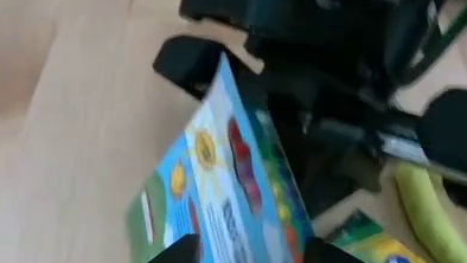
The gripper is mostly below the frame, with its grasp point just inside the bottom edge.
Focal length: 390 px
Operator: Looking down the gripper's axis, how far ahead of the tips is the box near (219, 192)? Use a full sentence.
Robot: The approach depth from the fingertips to the box near (219, 192) is about 25 millimeters.
